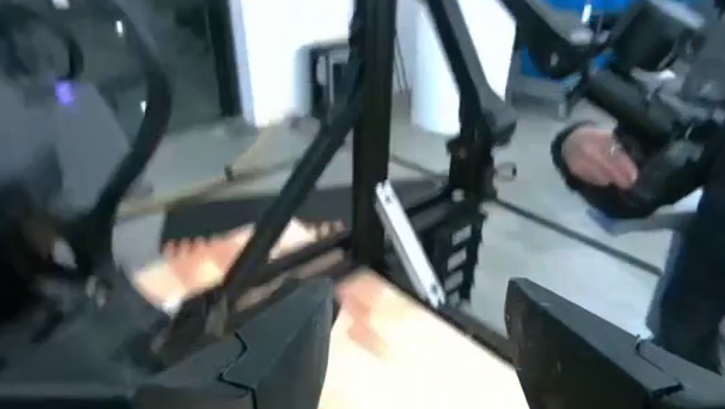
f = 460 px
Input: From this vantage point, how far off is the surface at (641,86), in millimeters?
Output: 531 millimeters
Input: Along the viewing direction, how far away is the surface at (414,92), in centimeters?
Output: 339.6 centimeters
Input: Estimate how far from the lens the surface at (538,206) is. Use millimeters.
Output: 2415 millimeters
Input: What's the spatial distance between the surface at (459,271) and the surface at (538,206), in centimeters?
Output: 186.9 centimeters
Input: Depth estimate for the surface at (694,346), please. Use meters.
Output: 0.727 meters
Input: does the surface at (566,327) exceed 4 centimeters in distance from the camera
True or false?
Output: true
